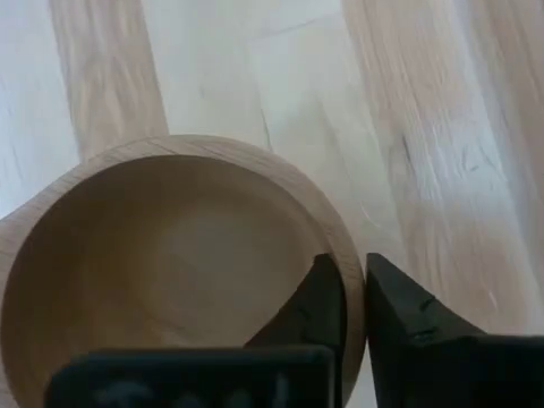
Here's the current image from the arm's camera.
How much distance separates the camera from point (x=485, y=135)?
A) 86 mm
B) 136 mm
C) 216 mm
B
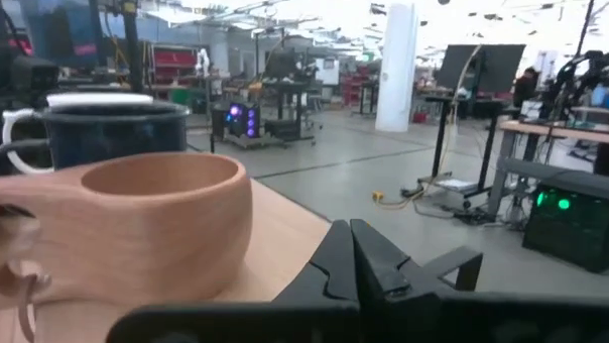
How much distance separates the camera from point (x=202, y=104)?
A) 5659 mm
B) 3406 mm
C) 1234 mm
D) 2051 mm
A
